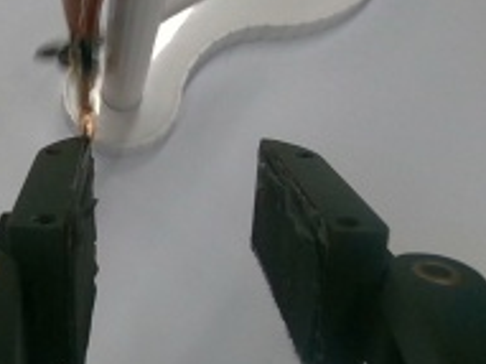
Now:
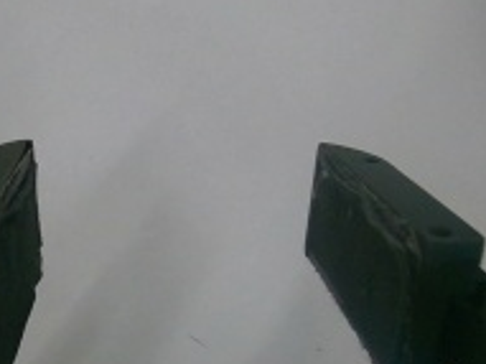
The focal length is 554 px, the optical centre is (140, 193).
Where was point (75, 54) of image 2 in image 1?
[253, 322]
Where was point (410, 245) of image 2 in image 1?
on the gripper
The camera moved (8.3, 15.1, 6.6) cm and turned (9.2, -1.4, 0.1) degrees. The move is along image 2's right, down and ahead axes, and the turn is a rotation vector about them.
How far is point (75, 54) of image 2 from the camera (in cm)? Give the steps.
In image 1: (253, 322)
Lens distortion: small
Without the rotation = (253, 322) rotated by (-9.2, 1.4, -0.1) degrees = (274, 421)
Shift in y = 421 − 54 = 367 px
Pixels from centre = 421 − 193 = 228 px
Depth = (focal length × move down − pixels from centre × move ahead) ÷ shift = (554 × 15.1 − 228 × 6.6) ÷ 367 = (8365.4 − 1504.8) ÷ 367 = 6860.6 ÷ 367 = 18.7 cm
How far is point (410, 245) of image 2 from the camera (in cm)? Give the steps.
In image 1: it moves with the camera, so can't triangulate
Depth by eye ≈ 7.8 cm
